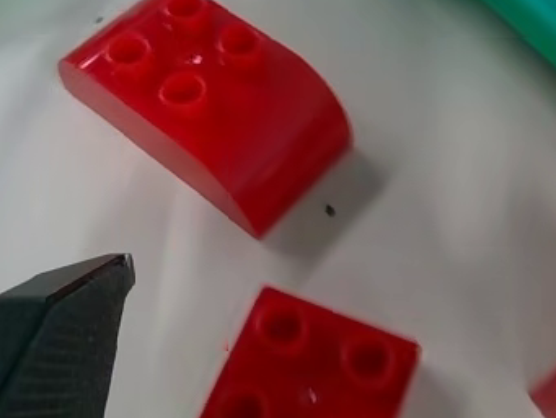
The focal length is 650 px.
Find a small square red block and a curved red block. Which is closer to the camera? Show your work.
Small square red block: at (304, 402), depth: about 10.8 cm
Curved red block: at (209, 102), depth: about 12.9 cm
Compare the depths: 10.8 < 12.9
Closer to the camera: small square red block
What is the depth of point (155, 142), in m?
0.135
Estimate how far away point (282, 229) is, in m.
0.142
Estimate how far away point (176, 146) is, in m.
0.125
